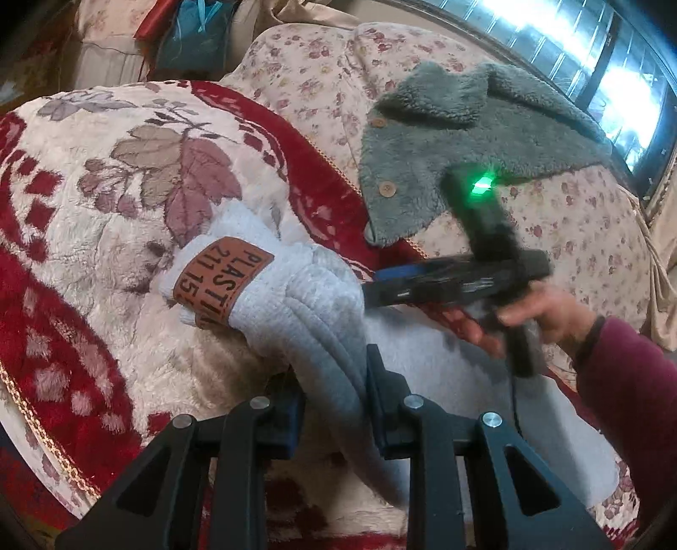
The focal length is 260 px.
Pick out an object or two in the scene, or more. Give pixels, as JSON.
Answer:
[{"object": "pants", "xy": [296, 305]}, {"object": "blanket", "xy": [106, 237]}]

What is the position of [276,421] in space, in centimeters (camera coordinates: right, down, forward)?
(-1.9, 4.4, 7.5)

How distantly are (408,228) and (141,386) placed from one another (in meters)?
0.398

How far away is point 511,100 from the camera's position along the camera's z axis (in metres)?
0.330

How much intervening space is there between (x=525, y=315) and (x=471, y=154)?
308mm

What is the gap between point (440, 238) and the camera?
0.422 meters

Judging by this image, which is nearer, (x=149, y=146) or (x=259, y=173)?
(x=149, y=146)

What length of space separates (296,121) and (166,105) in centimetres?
25.3

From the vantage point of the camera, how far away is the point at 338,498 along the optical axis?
12.9 cm

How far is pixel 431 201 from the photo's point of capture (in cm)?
38.7

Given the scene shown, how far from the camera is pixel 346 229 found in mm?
405

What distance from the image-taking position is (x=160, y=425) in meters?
0.121

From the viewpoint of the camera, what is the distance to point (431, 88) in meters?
0.326

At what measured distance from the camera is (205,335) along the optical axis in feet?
0.614

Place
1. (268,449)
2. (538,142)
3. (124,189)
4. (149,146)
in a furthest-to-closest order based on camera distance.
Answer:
(538,142)
(149,146)
(124,189)
(268,449)

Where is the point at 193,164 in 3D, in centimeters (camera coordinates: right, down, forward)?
(-14.4, -12.1, 21.4)

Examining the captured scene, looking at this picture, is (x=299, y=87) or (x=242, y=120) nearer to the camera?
(x=242, y=120)

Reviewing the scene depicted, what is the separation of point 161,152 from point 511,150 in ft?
1.732
